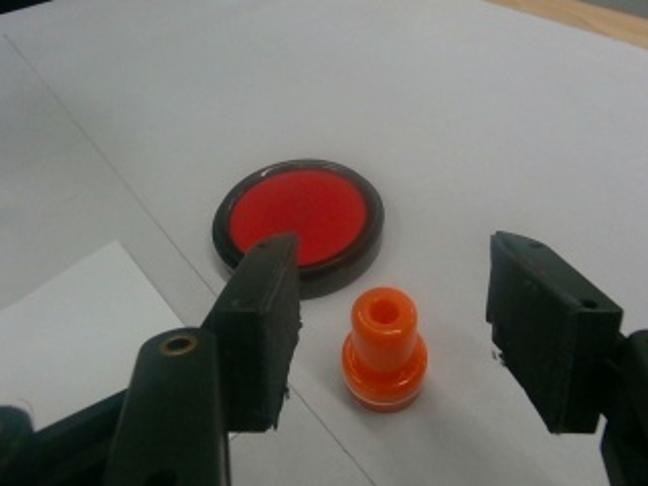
The orange stamp near <385, 351> has a depth from the camera of 117 millimeters.
A string stretched from the point at <456, 25> to the orange stamp near <385, 351> would measure 279 millimeters.
The point at <588, 349> and the point at <244, 454> are 102 millimeters apart.
